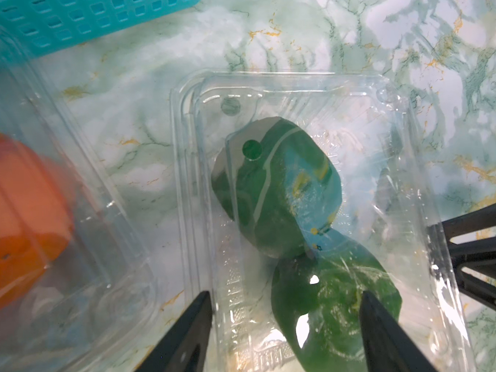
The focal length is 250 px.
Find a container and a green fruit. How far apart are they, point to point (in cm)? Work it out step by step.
Container: at (351, 110), depth: about 21.6 cm
Green fruit: at (319, 284), depth: about 12.4 cm
Difference across the image: about 10.9 cm
Depth difference = 21.6 - 12.4 = 9.2 cm
Distance = sqrt(difference across the image^2 + depth difference^2) = sqrt(10.9^2 + 9.2^2) = 14.3 cm
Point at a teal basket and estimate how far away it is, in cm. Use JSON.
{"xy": [59, 2], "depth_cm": 11.5}
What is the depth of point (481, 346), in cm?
20.9
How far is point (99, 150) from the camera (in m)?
0.149
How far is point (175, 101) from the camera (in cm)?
16.9
